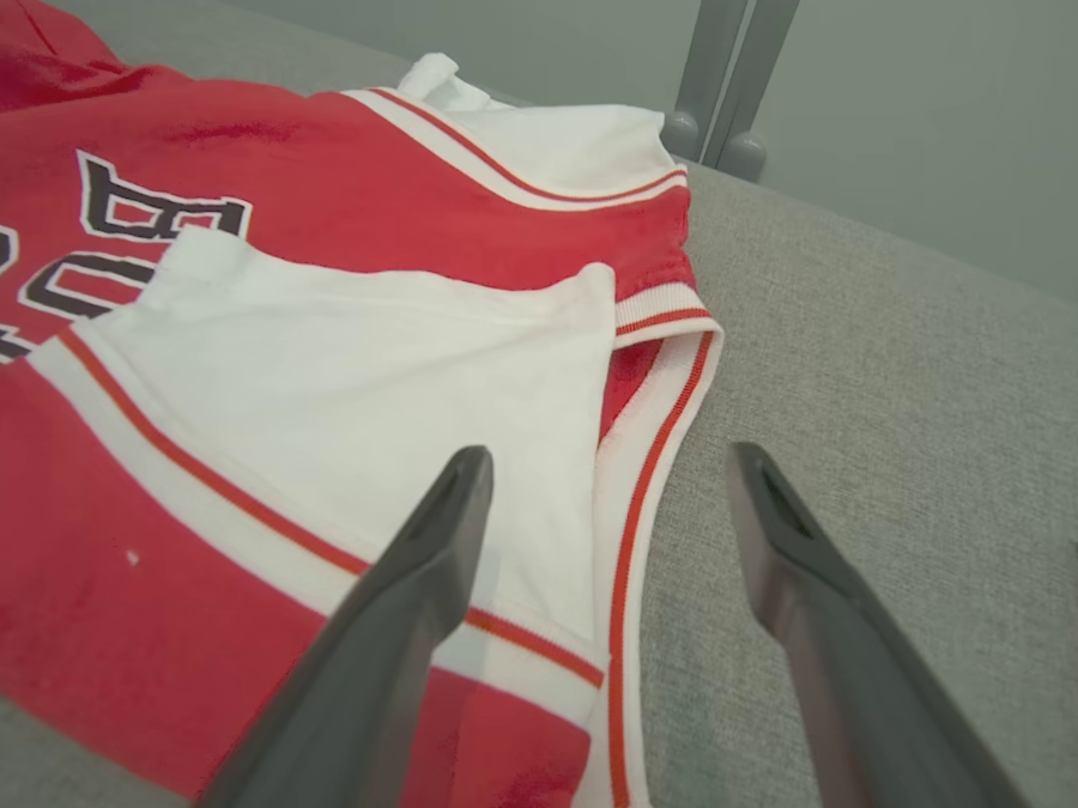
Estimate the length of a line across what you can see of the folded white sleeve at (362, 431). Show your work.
True span ≈ 11.0 cm
Endpoints: (158, 413), (594, 453)
Apparent span = √((594 - 158)² + (453 - 413)²) = 438 px
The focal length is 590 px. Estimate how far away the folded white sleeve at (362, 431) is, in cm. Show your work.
Depth = focal length · true span / apparent span = 590 · 11.0 / 438 = 14.8 cm
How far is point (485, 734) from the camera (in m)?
0.11
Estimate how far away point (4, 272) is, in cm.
17.7
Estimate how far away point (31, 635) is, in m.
0.12
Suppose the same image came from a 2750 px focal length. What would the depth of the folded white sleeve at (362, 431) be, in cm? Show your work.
Depth = focal length · true span / apparent span = 2750 · 11.0 / 438 = 69.1 cm
